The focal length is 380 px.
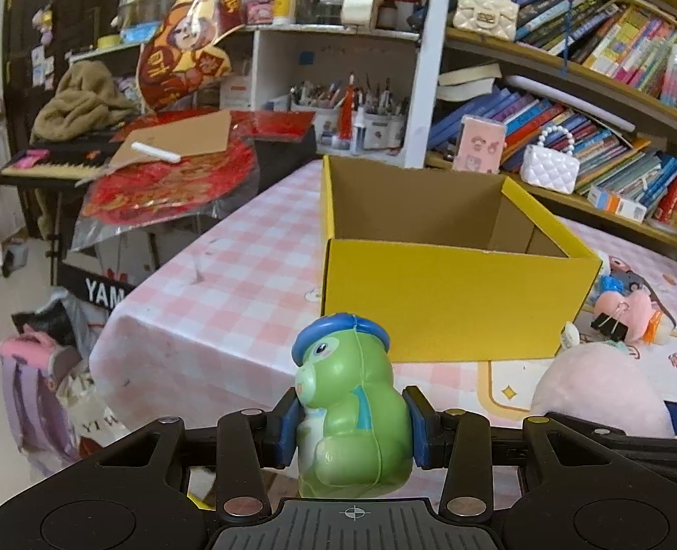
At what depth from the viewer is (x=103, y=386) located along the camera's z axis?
384mm

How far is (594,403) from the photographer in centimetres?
14.4

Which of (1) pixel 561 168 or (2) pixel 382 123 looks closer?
(1) pixel 561 168

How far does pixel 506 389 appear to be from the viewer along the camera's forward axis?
30.3cm

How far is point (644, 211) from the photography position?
66.1 centimetres

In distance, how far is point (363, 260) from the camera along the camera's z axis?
0.870ft

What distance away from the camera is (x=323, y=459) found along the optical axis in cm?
10.4

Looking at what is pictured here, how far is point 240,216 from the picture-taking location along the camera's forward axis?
1.783ft

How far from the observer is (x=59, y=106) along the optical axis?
836 millimetres

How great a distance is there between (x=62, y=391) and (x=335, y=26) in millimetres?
1074

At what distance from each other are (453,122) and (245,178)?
1.535 ft

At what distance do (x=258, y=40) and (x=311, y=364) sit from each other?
2.964 feet

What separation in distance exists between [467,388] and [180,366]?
271mm

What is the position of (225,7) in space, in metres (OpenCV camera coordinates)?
(-0.279, -0.647, 0.723)

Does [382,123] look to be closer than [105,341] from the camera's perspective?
No

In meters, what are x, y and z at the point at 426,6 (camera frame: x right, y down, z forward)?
(0.160, -0.524, 0.588)

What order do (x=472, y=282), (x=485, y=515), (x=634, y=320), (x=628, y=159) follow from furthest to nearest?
(x=628, y=159)
(x=634, y=320)
(x=472, y=282)
(x=485, y=515)

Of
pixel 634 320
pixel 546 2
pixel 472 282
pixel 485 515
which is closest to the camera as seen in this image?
pixel 485 515

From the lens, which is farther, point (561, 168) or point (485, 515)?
point (561, 168)

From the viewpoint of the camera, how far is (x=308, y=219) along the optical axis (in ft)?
1.808

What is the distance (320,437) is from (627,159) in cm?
92.3

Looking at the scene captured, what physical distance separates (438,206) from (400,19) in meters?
0.546

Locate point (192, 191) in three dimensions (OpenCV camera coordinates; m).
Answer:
(-0.239, -0.138, 0.584)
